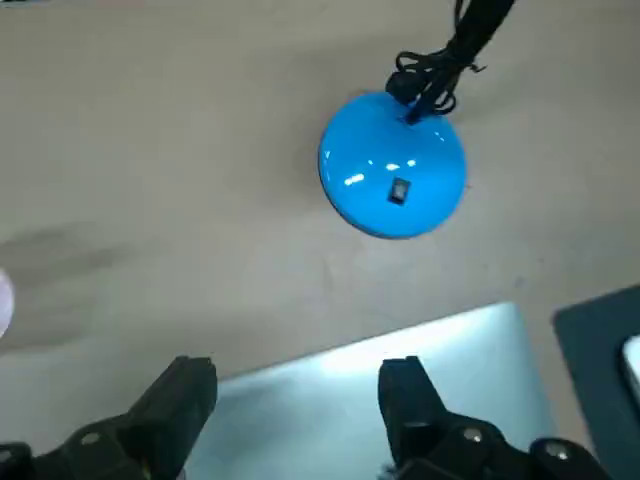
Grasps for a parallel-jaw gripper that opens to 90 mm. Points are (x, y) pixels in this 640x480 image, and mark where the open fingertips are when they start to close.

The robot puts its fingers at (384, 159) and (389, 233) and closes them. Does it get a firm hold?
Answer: Yes

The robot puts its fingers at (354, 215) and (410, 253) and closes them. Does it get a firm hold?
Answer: No

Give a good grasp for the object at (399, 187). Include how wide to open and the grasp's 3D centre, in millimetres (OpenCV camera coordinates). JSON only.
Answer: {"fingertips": [[371, 192], [411, 200]], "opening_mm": 37, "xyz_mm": [60, -42, 338]}

